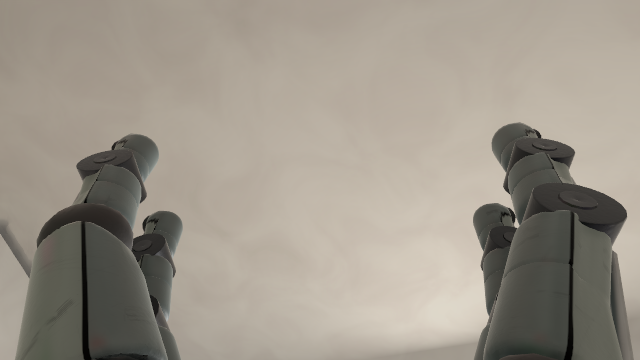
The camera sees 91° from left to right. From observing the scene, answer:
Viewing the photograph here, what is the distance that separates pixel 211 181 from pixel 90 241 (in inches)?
59.49

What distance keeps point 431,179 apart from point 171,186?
1.21m

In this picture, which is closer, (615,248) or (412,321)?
(615,248)

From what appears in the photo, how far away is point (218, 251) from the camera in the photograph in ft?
5.60

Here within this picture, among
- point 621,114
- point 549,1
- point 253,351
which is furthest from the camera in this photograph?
point 253,351

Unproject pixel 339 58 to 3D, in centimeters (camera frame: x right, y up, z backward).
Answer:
(7.2, 45.2, -118.4)

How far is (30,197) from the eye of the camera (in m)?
1.68

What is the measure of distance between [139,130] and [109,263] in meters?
1.58

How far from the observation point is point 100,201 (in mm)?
82

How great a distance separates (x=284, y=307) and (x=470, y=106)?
4.715 feet

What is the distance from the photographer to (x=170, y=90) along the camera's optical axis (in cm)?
131.6

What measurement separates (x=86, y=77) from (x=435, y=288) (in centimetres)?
189.1

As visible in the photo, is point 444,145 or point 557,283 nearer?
point 557,283

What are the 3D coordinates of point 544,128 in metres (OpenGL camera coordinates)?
(0.859, 0.197, -1.219)

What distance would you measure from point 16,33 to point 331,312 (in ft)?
6.37

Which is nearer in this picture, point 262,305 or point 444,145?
point 444,145

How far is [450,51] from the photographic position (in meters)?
1.13

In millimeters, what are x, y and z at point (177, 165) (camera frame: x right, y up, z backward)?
(-663, 67, -1482)

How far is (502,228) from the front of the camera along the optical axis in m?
0.12

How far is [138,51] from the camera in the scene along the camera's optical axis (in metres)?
1.25

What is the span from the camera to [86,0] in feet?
3.90

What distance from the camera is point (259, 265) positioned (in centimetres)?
172.1

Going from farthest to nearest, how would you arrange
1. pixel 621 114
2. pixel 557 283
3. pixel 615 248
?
pixel 615 248
pixel 621 114
pixel 557 283
